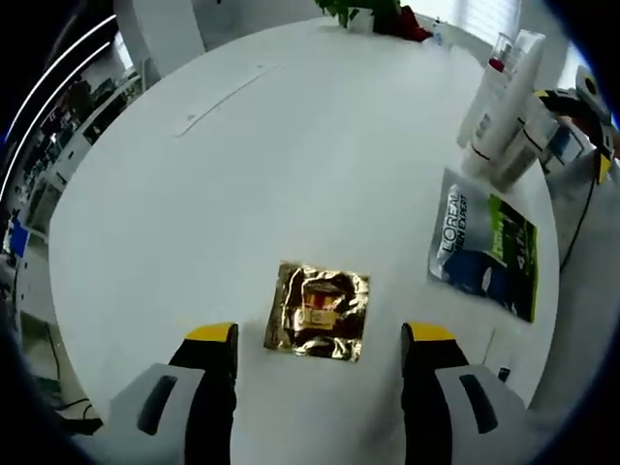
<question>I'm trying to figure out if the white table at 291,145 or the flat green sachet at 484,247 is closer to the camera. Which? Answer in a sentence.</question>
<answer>From the camera's viewpoint, the closer of the white table at 291,145 and the flat green sachet at 484,247 is the flat green sachet.</answer>
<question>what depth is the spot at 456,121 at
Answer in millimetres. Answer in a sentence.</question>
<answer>The distance between the lens and the spot at 456,121 is 223 mm.</answer>
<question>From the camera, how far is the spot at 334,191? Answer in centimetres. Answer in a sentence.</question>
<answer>Seen from the camera, the spot at 334,191 lies at a depth of 17.3 cm.</answer>
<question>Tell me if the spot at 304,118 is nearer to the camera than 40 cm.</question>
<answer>yes</answer>
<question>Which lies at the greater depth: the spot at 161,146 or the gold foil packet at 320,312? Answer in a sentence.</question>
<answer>Comparing how far the spot at 161,146 and the gold foil packet at 320,312 are from the camera, the farther is the spot at 161,146.</answer>
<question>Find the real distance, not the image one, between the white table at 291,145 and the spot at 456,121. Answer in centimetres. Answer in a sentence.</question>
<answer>The direct distance between the white table at 291,145 and the spot at 456,121 works out to 25.4 cm.</answer>
